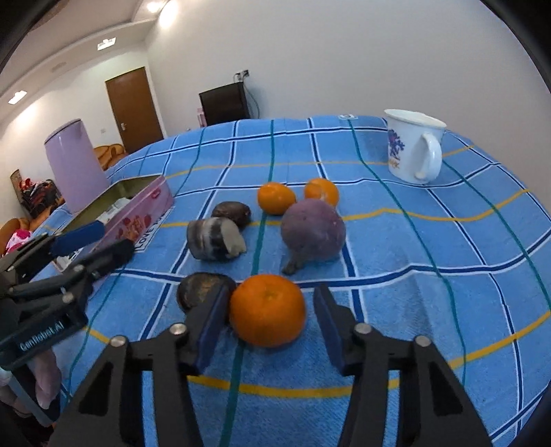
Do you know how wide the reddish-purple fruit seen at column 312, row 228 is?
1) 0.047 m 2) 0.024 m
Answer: 1)
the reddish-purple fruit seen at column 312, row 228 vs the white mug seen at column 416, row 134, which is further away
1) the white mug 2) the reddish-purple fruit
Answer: 1)
